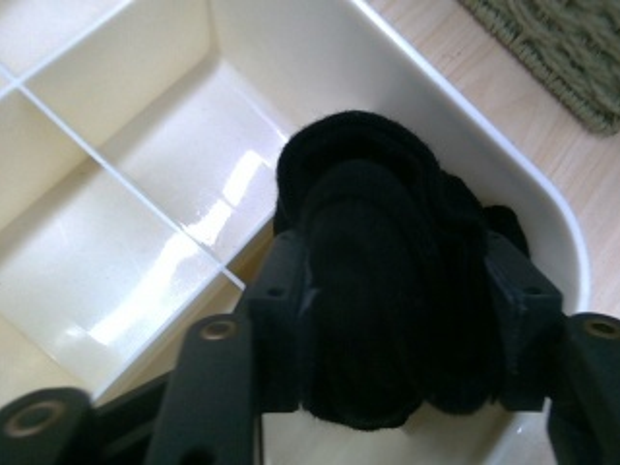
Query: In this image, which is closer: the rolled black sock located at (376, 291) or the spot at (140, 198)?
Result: rolled black sock located at (376, 291)
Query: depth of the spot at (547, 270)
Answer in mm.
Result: 93
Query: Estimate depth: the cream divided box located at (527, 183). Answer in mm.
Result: 89
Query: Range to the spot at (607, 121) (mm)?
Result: 170
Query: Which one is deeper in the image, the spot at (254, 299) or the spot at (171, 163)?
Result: spot at (171, 163)
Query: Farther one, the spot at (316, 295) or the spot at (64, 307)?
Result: spot at (64, 307)
